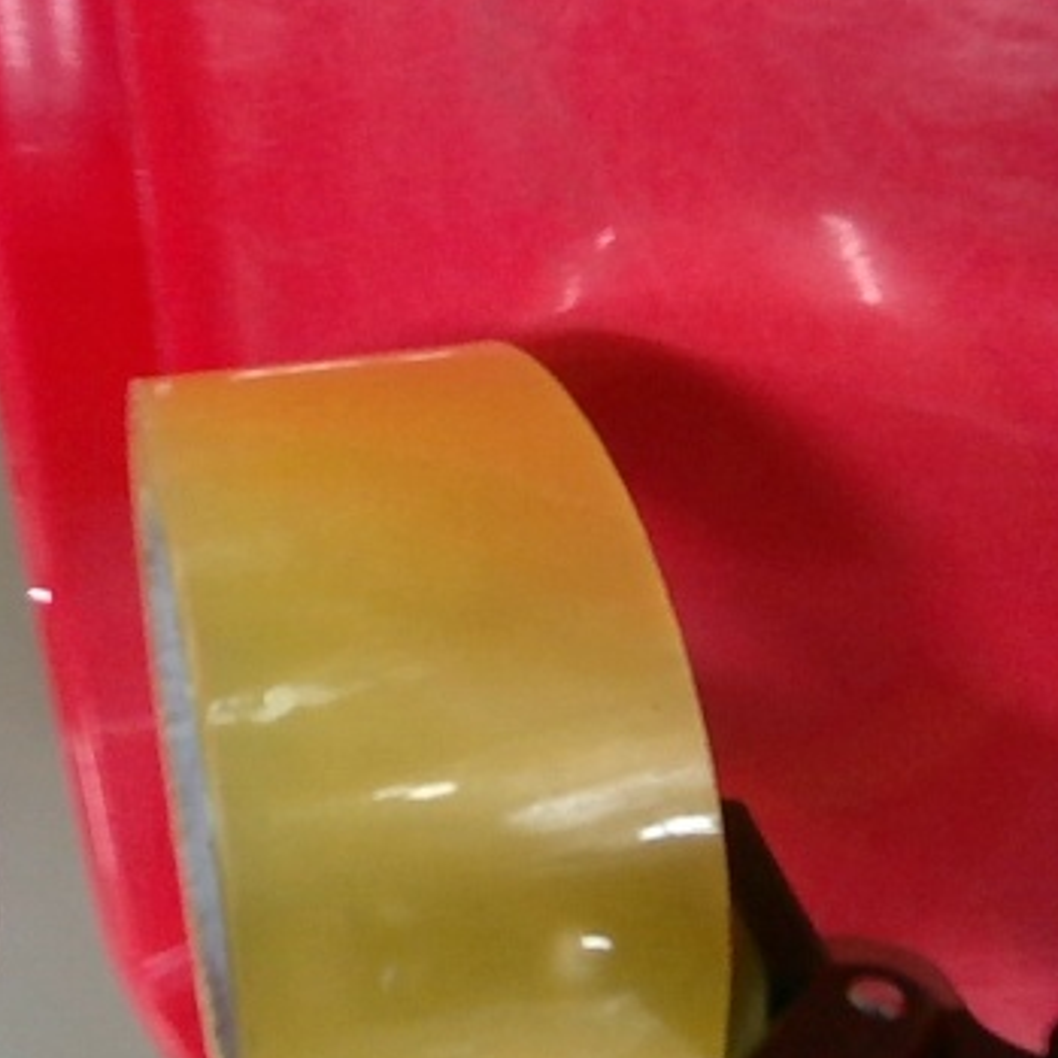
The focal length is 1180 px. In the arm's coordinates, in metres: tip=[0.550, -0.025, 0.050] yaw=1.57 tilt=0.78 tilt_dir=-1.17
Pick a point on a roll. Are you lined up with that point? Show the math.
Roll: at (422, 729)
Spot straight below the gripper: (558, 669)
Error right in the image ≈ 0.033 m (as if seen from straight overhead; perspective puts the point's pixel left of the landing spot)
Error up in the image ≈ 0.045 m (as if seen from straight overhead; perspective puts the point's pixel below the landing spot)
Image right, in the arm's axes = (cos(yaw), sin(yaw)) = (cos(1.57), sin(1.57)) = (0.001, 1.000)
Image up, in the arm's axes = (-sin(yaw), cos(yaw)) = (-1.000, 0.001)
Move = error right × image right + error up × image up = 0.033 × (0.001, 1.000) + 0.045 × (-1.000, 0.001) = (-0.045, 0.033) m
Goal = tip + move = (0.550, -0.025) + (-0.045, 0.033) = (0.505, 0.008) m
Length of the move = √((-0.045)² + 0.033²) = 0.056 m
Lined up (within 0.02 m)? 0.056 ≥ 0.02, so no
